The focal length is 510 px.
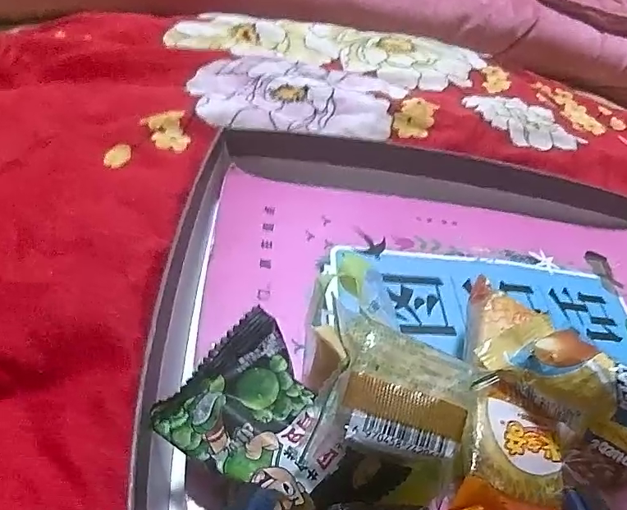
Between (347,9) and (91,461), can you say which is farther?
(347,9)

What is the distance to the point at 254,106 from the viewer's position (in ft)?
1.104

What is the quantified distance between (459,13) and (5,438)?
614 mm

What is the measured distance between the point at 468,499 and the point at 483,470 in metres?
0.010

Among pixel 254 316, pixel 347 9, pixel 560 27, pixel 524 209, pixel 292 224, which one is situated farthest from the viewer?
pixel 560 27

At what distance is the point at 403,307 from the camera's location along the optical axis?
22.4cm

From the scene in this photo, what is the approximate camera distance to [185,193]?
10.46 inches

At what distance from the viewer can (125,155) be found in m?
0.287

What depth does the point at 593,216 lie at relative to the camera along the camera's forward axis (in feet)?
0.986

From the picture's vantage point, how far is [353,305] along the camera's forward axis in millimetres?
163

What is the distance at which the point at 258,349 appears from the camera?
0.513 feet

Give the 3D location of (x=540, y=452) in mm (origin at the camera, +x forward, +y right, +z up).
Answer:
(142, 72, -63)

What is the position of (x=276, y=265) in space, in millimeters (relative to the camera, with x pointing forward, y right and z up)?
(233, -17, -5)

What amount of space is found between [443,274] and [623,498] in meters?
0.137

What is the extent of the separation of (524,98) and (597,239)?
20.0 cm

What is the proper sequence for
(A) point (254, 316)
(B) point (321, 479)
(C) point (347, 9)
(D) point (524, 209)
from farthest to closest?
(C) point (347, 9) > (D) point (524, 209) > (A) point (254, 316) > (B) point (321, 479)

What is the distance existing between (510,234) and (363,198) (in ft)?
0.290

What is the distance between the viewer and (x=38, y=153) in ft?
0.915

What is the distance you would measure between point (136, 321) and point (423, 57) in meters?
0.388

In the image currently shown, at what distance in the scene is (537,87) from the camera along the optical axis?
1.551 ft

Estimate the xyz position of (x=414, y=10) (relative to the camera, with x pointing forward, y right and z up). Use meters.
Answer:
(0.548, 0.103, 0.296)

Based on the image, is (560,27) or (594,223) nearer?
(594,223)

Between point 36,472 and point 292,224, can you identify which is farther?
point 292,224
